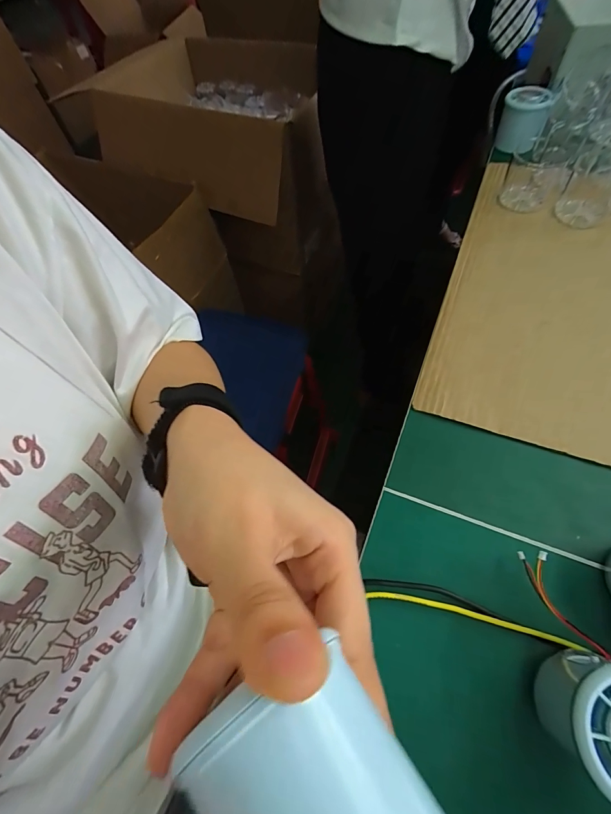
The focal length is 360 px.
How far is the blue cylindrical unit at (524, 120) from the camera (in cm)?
51.7
